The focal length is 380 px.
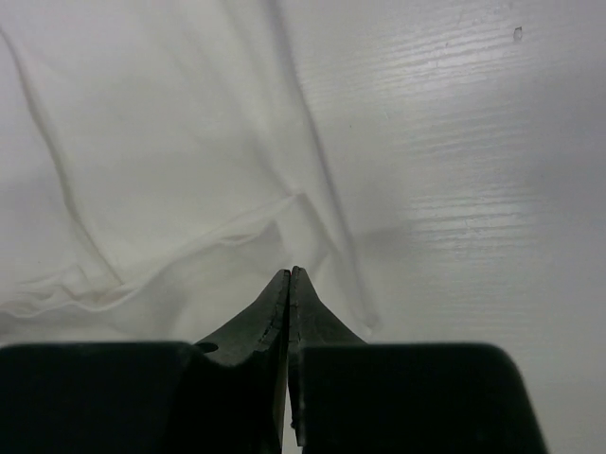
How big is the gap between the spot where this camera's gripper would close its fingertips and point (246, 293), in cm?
6.5

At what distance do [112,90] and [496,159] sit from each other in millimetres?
188

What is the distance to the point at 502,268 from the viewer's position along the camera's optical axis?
0.608 feet

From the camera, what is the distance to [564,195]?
17.2cm

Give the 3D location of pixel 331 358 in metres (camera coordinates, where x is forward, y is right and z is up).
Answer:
(0.033, 0.002, -0.011)

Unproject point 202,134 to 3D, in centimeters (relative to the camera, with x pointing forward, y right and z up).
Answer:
(18.5, -5.1, 4.7)

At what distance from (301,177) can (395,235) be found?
0.055 metres

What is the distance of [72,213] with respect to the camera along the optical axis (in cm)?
20.6

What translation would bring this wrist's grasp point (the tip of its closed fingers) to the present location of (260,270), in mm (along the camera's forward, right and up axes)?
(53, -18, -3)

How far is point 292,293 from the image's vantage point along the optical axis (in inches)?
4.72

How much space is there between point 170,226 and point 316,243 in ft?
0.259

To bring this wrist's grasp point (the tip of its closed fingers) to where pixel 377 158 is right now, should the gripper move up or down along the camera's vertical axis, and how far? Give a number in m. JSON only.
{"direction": "up", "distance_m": 0.053}

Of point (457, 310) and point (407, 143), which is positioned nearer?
point (407, 143)

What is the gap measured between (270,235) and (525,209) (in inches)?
4.91

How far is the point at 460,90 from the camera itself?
0.165 metres

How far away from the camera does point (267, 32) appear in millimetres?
167

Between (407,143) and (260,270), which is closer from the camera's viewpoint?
(407,143)

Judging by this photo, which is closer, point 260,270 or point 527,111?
point 527,111

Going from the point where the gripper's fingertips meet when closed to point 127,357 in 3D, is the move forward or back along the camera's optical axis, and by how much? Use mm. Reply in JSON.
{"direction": "back", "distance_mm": 116}

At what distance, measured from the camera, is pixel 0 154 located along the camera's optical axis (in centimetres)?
20.2

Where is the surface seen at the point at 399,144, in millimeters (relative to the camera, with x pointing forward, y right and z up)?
(175, 44, 40)

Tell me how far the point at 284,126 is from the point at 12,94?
14.3cm

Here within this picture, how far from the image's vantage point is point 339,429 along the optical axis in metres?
0.030

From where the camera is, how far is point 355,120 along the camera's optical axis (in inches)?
6.86
